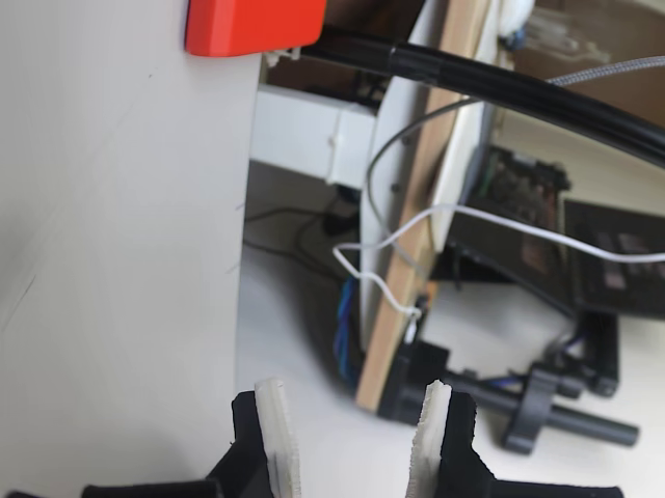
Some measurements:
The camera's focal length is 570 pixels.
The spot at (130, 220) is how far from the camera? Use a full sentence. Answer: Along the camera's viewing axis, the spot at (130, 220) is 0.271 m out.
